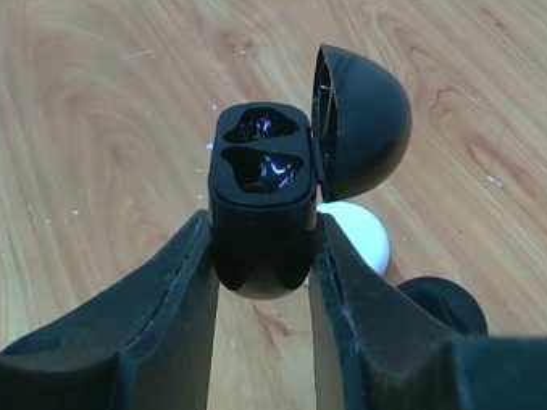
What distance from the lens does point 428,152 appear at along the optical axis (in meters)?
0.361

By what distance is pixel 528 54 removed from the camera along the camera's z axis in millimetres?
403

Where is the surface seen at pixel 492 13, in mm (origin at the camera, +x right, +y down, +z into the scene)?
(154, -134, 426)

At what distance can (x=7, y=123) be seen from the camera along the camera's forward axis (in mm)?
377

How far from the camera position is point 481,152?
0.360 metres

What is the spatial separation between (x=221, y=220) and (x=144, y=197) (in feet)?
0.778

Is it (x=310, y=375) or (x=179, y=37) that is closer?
(x=310, y=375)

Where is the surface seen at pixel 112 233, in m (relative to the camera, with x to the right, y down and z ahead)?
(-0.085, 0.014, 0.335)

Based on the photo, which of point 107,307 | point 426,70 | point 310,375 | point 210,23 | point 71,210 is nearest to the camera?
point 107,307

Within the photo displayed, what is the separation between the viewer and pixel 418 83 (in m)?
0.391

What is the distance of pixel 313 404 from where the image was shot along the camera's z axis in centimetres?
28.6

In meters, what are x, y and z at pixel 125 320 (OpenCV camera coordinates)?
(-0.020, 0.015, 0.086)

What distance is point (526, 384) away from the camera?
0.110ft

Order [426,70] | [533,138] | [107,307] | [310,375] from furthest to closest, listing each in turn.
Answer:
1. [426,70]
2. [533,138]
3. [310,375]
4. [107,307]

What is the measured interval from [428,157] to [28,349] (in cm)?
31.0

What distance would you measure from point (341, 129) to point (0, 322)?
0.256 meters

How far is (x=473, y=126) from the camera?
1.216 feet

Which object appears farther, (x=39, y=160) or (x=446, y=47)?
(x=446, y=47)

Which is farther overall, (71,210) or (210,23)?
(210,23)

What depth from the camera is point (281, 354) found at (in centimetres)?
29.9

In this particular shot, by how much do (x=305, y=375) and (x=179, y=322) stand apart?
0.686ft

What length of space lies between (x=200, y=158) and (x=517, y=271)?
0.594 ft

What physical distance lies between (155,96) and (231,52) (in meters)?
0.059
